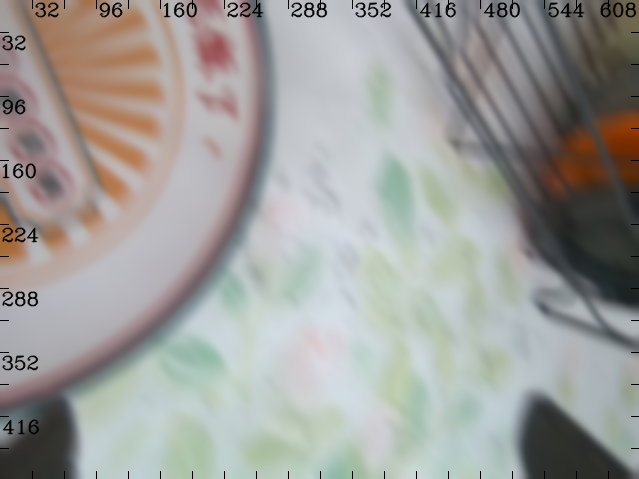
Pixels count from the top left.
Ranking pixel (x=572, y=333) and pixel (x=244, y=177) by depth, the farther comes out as pixel (x=572, y=333).
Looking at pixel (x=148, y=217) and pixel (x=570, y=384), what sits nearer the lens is pixel (x=148, y=217).
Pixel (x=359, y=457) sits twenty-nine centimetres from the camera.
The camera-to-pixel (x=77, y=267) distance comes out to fifteen centimetres.
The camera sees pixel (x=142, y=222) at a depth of sixteen centimetres.
